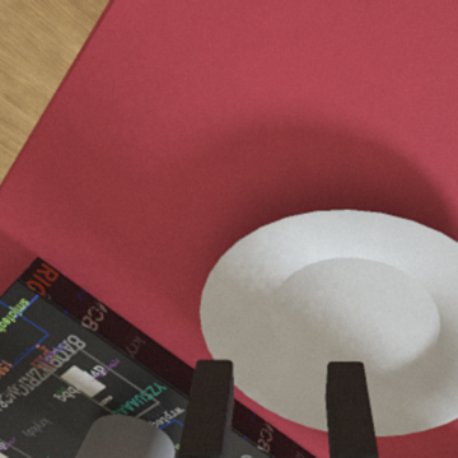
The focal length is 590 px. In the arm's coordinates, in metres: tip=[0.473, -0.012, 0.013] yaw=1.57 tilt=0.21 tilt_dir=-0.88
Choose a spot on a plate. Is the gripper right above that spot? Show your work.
Plate: at (359, 311)
Spot straight below the gripper: (324, 182)
Error right in the image ≈ 0.020 m
Error up in the image ≈ -0.064 m
Image right, in the arm's axes = (cos(yaw), sin(yaw)) = (cos(1.57), sin(1.57)) = (0.001, 1.000)
Image up, in the arm's axes = (-sin(yaw), cos(yaw)) = (-1.000, 0.001)
Move = error right · image right + error up · image up = 0.020 · (0.001, 1.000) + (-0.064) · (-1.000, 0.001) = (0.064, 0.020) m
Target = tip + move = (0.473, -0.012) + (0.064, 0.020) = (0.537, 0.008) m
Length of the move = √(0.064² + 0.020²) = 0.067 m
Lined up (within 0.02 m)? 0.067 ≥ 0.02, so no
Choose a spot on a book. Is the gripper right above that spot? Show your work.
Book: at (64, 378)
Spot straight below the gripper: (324, 182)
Error right in the image ≈ -0.129 m
Error up in the image ≈ -0.126 m
Image right, in the arm's axes = (cos(yaw), sin(yaw)) = (cos(1.57), sin(1.57)) = (0.001, 1.000)
Image up, in the arm's axes = (-sin(yaw), cos(yaw)) = (-1.000, 0.001)
Move = error right · image right + error up · image up = -0.129 · (0.001, 1.000) + (-0.126) · (-1.000, 0.001) = (0.126, -0.129) m
Target = tip + move = (0.473, -0.012) + (0.126, -0.129) = (0.599, -0.141) m
Length of the move = √(0.126² + (-0.129)²) = 0.180 m
Lined up (within 0.02 m)? 0.180 ≥ 0.02, so no
